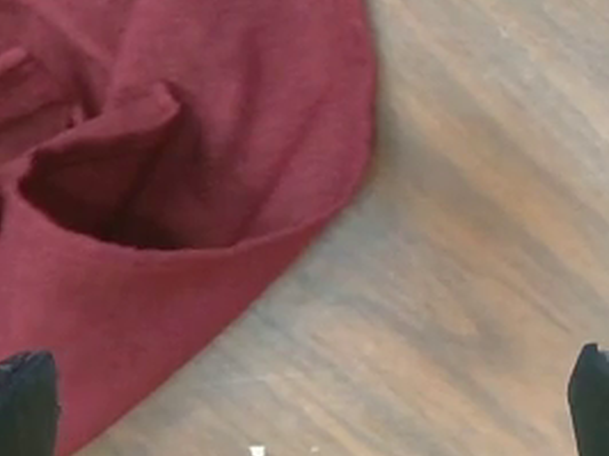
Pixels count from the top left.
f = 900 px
Question: Depth to pixel (596, 333), please. Roughly is fine.
Answer: 30 centimeters

Question: Range to pixel (120, 443)? Roughly is fine.
Answer: 34 centimeters

Question: What's the range from the camera to pixel (250, 166)? Roughly is fine.
Answer: 31 centimeters

Question: Give me the depth of pixel (76, 17). Roughly is fine.
Answer: 32 centimeters

Question: Tell me how far into the scene pixel (365, 326) sits, measured from the camera. Roughly is fine.
Answer: 31 centimeters

Question: Estimate the distance between the camera and pixel (298, 3). Roughly is fine.
Answer: 31 centimeters

Question: Find the depth of pixel (333, 241). Roughly is fine.
Answer: 31 centimeters

Question: Distance, pixel (250, 166) to pixel (365, 326)? Roughly is fine.
Answer: 7 centimeters

